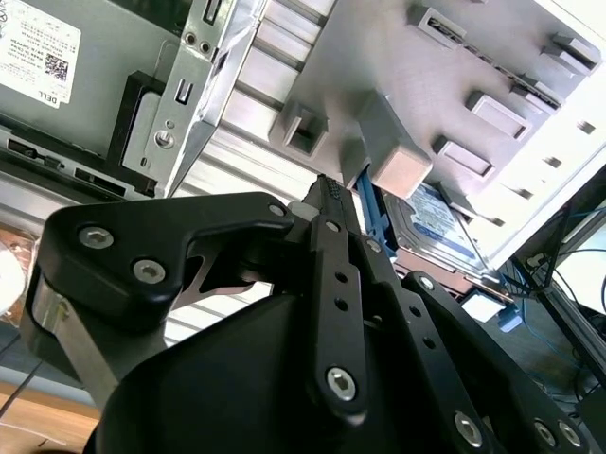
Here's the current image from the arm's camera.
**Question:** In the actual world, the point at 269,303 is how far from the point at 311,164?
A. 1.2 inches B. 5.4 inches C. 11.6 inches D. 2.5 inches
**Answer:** C

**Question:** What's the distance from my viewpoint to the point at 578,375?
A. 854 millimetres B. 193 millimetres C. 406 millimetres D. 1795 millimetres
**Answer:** D

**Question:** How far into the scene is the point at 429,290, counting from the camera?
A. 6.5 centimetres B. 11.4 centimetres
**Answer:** B

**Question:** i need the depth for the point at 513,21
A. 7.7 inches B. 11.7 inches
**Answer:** B

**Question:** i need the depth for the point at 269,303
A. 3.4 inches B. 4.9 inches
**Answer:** A

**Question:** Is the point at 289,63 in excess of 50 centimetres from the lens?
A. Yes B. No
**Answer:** B

